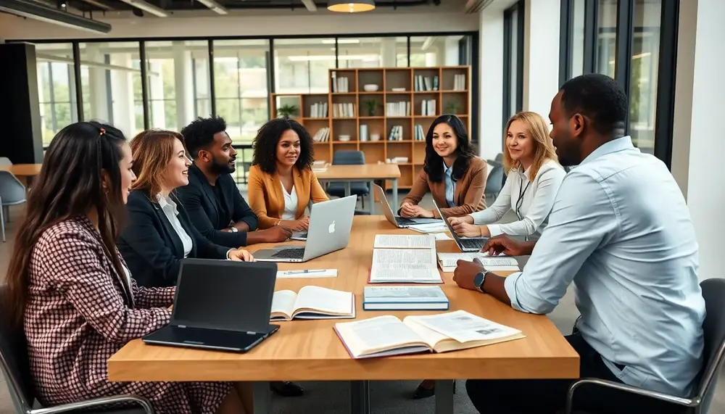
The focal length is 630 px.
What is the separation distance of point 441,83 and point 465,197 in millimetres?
6679

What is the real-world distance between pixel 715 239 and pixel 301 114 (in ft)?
25.8

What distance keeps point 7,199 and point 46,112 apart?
515 cm

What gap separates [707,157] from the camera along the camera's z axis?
336 centimetres

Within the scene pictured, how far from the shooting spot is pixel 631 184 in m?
1.67

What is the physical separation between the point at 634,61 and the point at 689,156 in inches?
69.1

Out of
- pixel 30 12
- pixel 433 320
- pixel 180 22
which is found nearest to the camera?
pixel 433 320

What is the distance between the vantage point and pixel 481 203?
12.9 ft

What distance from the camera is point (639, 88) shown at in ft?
15.6

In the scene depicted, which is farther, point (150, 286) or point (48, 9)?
point (48, 9)

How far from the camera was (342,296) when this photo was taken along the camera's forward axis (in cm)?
195

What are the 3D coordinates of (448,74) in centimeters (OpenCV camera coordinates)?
(141, -218, 1034)

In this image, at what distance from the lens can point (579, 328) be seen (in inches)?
74.0

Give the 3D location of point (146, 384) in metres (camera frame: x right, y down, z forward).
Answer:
(-0.58, 0.48, 1.69)

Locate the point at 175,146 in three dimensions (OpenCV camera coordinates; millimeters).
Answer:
(-740, -241, 2492)

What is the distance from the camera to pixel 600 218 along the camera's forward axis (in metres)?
1.68

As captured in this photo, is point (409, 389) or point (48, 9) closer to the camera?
point (409, 389)

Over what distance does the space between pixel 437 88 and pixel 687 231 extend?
8.73 meters

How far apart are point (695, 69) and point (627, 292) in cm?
213

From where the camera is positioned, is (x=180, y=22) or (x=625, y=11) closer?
(x=625, y=11)

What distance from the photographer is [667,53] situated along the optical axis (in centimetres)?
400

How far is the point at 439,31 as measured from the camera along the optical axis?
1071 centimetres

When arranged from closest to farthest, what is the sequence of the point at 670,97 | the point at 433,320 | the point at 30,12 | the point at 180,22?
the point at 433,320 < the point at 670,97 < the point at 30,12 < the point at 180,22
